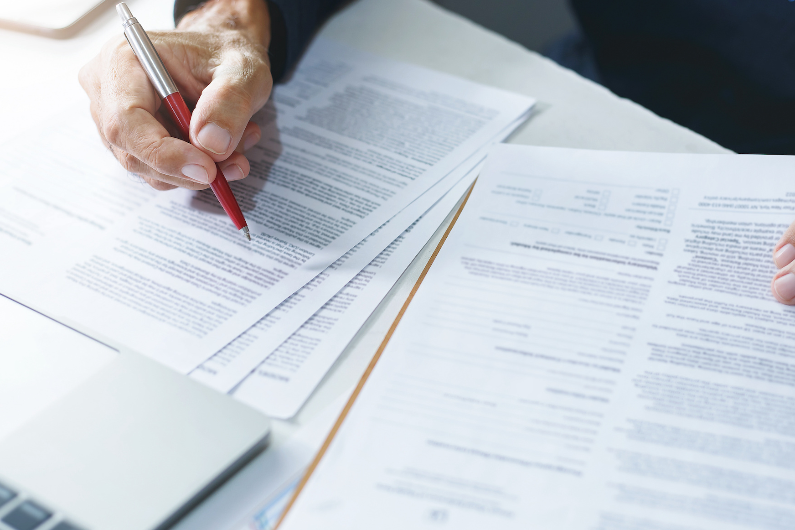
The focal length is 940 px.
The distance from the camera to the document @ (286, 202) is 49.9 cm.
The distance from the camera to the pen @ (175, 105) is 49.1 cm.
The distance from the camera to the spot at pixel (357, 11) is 65.6 cm.
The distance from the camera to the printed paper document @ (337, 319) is 43.7 cm.
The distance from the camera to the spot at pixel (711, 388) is 38.7 cm.
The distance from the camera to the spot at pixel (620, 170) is 49.1 cm.
